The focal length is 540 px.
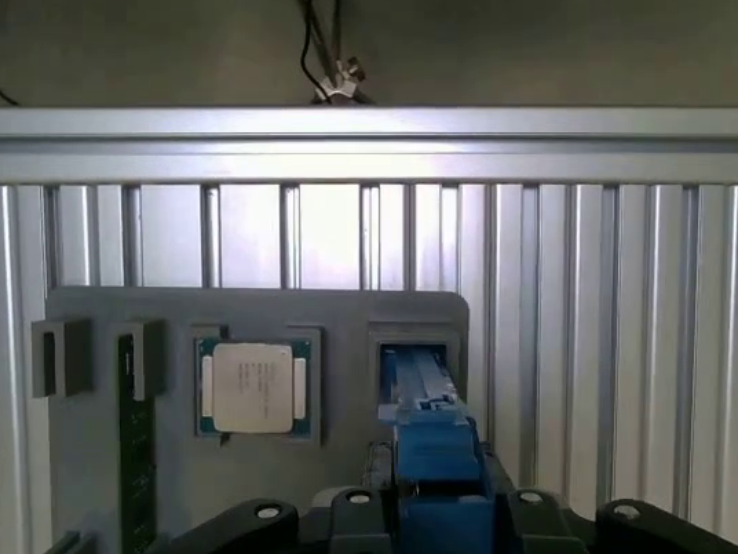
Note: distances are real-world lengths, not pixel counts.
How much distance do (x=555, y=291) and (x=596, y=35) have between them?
3.281 ft

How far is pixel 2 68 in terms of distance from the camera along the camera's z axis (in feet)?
3.657

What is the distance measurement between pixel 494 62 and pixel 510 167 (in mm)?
900

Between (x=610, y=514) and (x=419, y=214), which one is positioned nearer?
(x=610, y=514)

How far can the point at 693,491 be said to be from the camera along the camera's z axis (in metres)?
0.266

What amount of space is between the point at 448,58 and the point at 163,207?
0.927 m

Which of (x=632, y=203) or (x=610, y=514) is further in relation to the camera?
(x=632, y=203)

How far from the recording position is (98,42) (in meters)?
1.108

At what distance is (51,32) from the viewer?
3.640 ft

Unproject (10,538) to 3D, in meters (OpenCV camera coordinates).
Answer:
(-0.183, 0.133, 0.277)

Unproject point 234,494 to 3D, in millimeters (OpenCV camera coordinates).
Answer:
(-67, 109, 270)

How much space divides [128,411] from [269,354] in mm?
74

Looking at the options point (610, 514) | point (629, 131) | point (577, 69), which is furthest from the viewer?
point (577, 69)

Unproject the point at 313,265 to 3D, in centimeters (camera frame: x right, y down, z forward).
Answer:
(-2.7, -0.6, 27.0)

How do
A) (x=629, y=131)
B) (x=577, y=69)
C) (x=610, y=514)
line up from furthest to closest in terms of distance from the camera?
(x=577, y=69) → (x=629, y=131) → (x=610, y=514)

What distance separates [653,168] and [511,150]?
0.071 metres

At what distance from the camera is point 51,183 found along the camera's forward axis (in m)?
0.276

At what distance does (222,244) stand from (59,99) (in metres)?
1.062

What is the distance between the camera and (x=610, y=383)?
267mm

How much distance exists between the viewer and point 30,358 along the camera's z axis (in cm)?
27.5

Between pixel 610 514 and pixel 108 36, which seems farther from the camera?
pixel 108 36

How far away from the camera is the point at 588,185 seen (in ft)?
0.873

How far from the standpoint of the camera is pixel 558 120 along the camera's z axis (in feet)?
0.867
